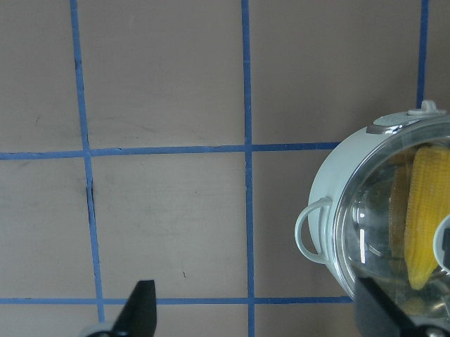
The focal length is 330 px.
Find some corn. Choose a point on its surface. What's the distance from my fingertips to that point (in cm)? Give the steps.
Where the fingertips would meet: at (252, 286), depth: about 16.0 cm
Corn: at (429, 200), depth: about 38.0 cm
Forward = object depth - fingertip depth = 38.0 - 16.0 = 22.0 cm
Right of the fingertips: about 22.4 cm
Down from the fingertips: about -2.0 cm
Straight-line distance = sqrt(forward^2 + right^2 + down^2) = sqrt(22.0^2 + 22.4^2 + (-2.0)^2) = 31.5 cm
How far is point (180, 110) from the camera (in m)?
0.47
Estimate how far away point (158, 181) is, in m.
0.49
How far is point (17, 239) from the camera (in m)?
0.51
